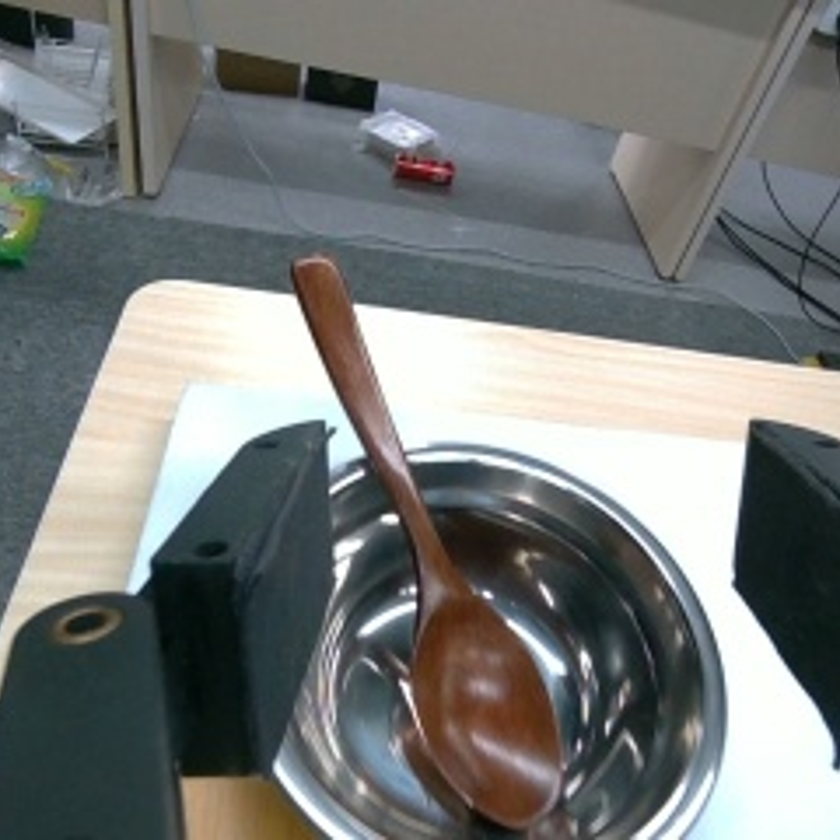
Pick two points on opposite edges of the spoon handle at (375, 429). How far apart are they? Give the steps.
Real size ≈ 11.4 cm
Endpoints: (308, 260), (441, 595)
Size in the image = √((441 − 308)² + (595 − 260)²) = 360 px
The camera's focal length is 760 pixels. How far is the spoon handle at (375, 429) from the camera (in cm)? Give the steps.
Distance from the camera = focal length × real size / size in the image = 760 × 11.4 / 360 = 24.1 cm
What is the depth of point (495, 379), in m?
0.39
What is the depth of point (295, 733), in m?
0.18
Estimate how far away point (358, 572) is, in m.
0.24
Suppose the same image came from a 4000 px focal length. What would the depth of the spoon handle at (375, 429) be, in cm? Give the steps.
Distance from the camera = focal length × real size / size in the image = 4000 × 11.4 / 360 = 126.7 cm
